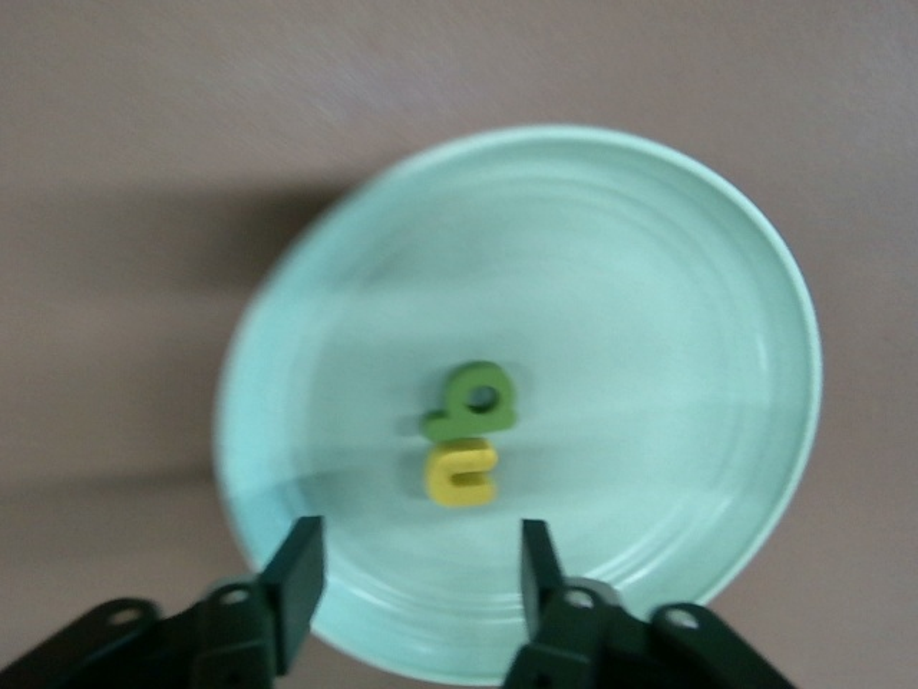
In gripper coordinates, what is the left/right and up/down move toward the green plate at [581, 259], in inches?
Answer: right by 2.0, up by 3.4
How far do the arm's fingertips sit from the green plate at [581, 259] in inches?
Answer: 4.1
